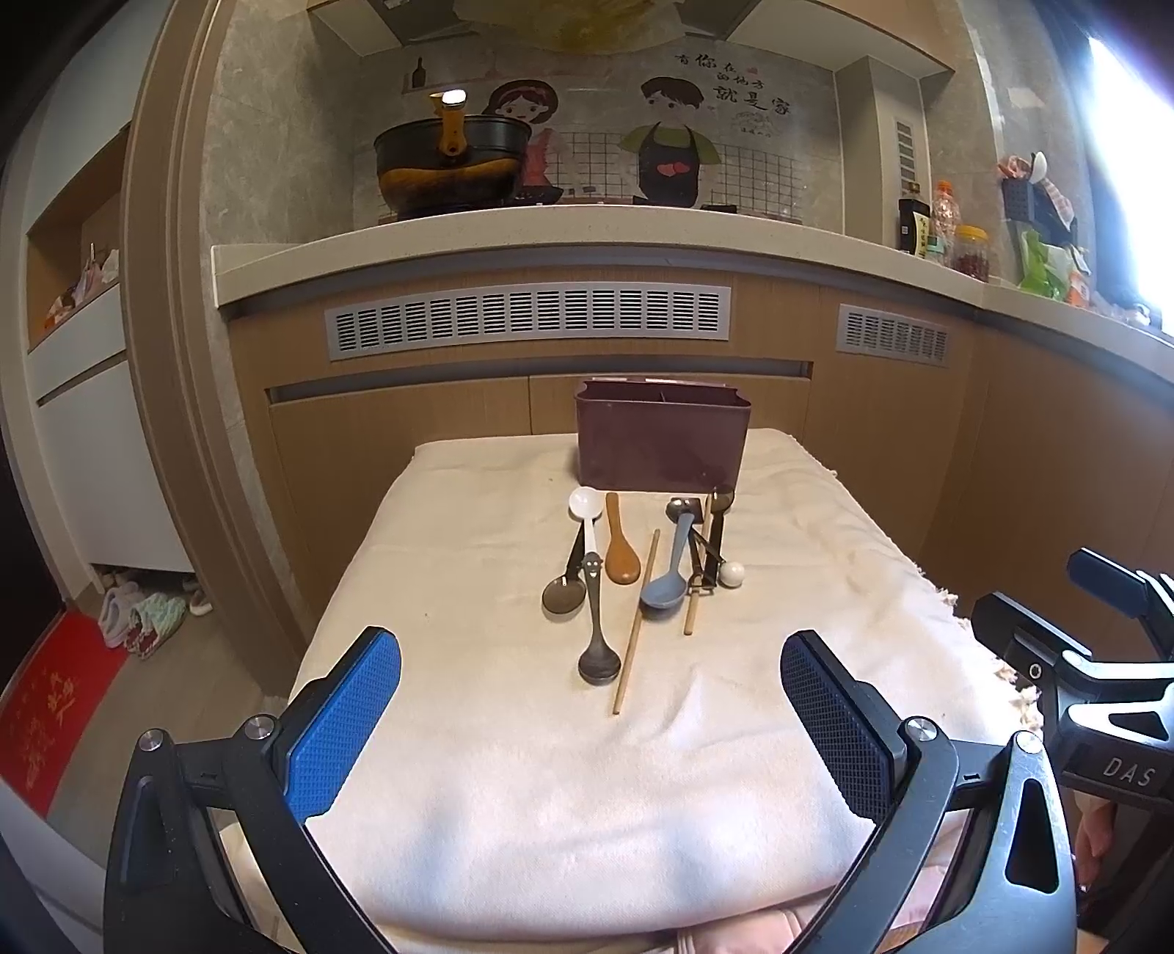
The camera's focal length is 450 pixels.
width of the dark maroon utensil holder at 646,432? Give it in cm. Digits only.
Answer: 17.8
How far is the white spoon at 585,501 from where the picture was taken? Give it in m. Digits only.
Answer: 0.460
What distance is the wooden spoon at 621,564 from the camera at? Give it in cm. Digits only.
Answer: 37.7
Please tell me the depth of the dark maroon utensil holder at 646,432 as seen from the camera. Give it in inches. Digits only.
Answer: 18.2
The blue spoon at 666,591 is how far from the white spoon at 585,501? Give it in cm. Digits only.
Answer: 15.3
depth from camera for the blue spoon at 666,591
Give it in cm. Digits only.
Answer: 33.8
